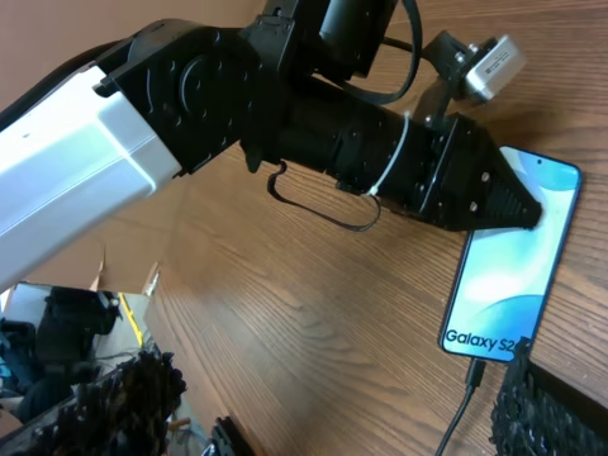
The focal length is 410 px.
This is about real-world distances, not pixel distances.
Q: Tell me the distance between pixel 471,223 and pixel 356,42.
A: That's roughly 14 cm.
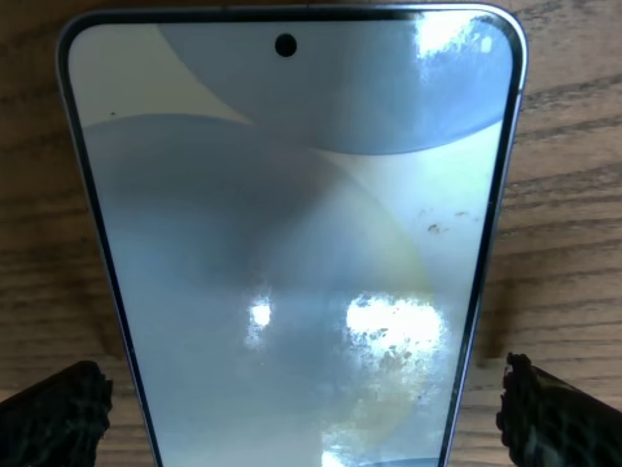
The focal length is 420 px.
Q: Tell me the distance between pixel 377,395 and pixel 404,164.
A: That's roughly 6 cm.
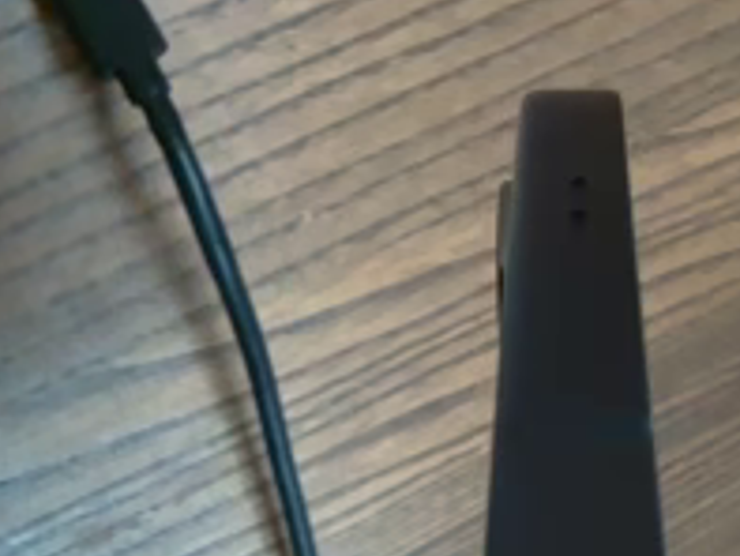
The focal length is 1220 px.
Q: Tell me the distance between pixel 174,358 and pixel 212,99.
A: That's roughly 5 cm.
